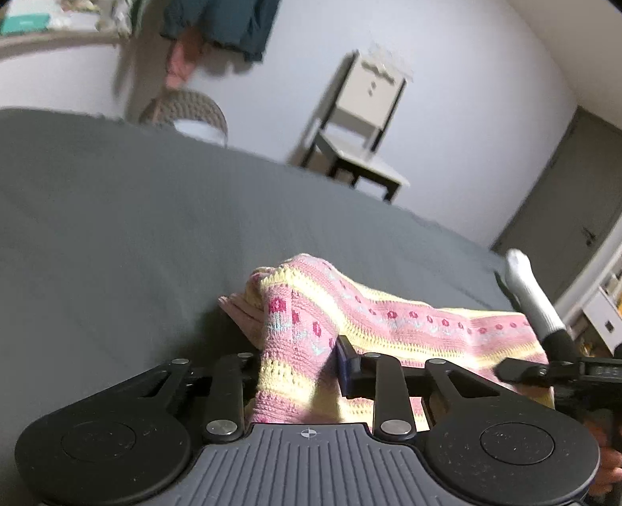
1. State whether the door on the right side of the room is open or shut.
The door appears to be shut.
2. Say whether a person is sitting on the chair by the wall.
No, the chair is empty.
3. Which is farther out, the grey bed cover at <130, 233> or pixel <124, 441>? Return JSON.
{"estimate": "grey bed cover at <130, 233>"}
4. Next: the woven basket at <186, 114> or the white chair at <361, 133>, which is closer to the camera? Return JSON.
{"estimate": "woven basket"}
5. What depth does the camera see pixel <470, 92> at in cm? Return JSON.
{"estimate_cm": 158.7}
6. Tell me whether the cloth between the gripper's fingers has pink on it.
Yes, the cloth has pink areas along with yellow stripes.
